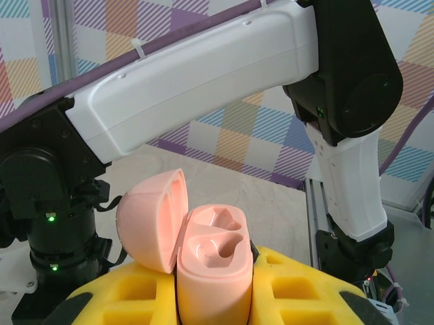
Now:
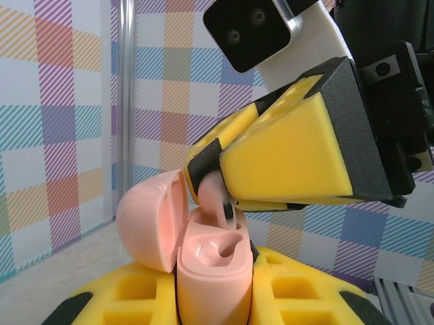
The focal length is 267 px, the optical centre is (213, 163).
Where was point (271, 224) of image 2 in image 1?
[222, 129]
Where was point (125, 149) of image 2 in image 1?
[64, 38]
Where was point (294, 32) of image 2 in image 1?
out of view
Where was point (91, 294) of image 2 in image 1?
on the gripper
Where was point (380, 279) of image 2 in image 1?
[310, 180]
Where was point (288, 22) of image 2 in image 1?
out of view
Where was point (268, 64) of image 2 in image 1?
out of view
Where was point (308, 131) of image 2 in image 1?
out of view
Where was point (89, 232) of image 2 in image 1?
hidden
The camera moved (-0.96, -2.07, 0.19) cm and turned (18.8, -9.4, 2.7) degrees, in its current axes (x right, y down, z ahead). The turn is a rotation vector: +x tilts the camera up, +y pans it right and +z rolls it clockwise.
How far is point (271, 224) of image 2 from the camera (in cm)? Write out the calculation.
Same point in image 1: (222, 129)
Lens distortion: small
Without the rotation = (222, 129) rotated by (-18.8, 9.4, -2.7) degrees = (268, 216)
Shift in y = 216 − 224 = -8 px, too small to triangulate
Estimated depth ≈ 71.9 cm
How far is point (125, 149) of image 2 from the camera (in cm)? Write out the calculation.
Same point in image 1: (64, 38)
Lens distortion: small
Without the rotation = (64, 38) rotated by (-18.8, 9.4, -2.7) degrees = (124, 144)
Shift in y = 144 − 149 = -5 px, too small to triangulate
Estimated depth ≈ 82.2 cm
